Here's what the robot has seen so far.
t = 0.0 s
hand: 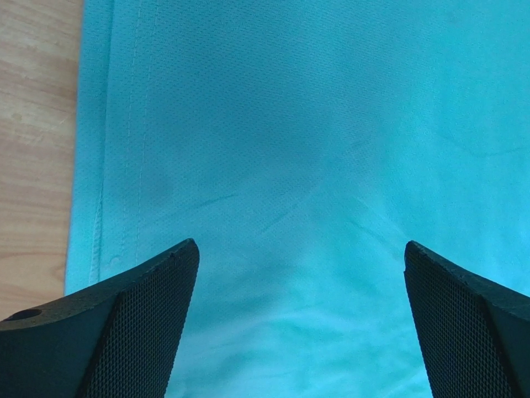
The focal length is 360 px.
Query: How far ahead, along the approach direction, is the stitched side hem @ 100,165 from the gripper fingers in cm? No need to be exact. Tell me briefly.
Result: It's 3 cm.
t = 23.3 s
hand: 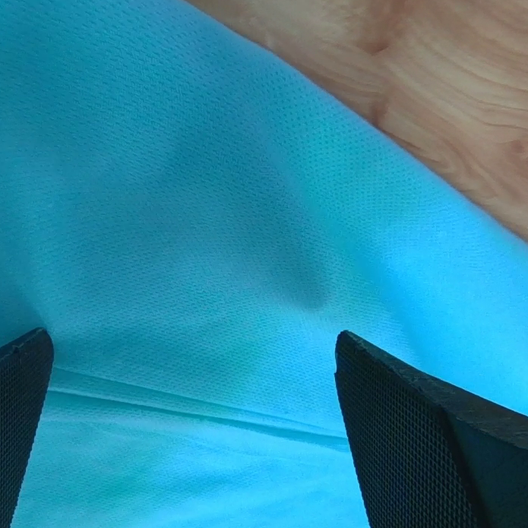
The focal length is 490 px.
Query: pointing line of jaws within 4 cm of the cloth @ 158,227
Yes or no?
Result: yes
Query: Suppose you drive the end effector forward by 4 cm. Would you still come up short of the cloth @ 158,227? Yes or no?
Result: no
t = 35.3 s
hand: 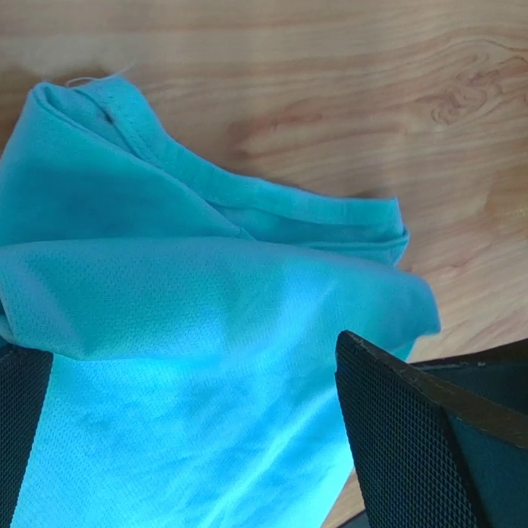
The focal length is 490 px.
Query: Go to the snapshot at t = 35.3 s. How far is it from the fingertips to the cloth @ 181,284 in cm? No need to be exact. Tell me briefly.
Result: 2 cm.
